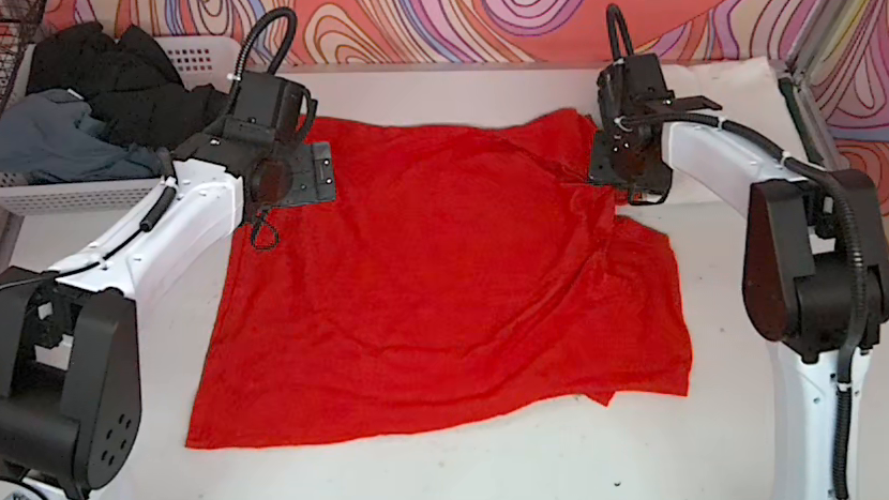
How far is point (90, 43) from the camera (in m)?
1.091
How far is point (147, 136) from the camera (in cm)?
100.5
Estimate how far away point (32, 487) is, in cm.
51.1
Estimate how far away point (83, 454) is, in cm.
47.3
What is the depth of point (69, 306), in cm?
50.8
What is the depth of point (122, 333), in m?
0.480
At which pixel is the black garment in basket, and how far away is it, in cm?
(132, 85), 107.9 cm
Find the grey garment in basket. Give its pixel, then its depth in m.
(50, 138), 1.010 m
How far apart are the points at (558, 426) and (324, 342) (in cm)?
28.7
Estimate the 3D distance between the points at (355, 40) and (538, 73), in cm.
30.1
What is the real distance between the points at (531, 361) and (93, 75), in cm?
69.7
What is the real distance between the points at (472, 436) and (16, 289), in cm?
55.7
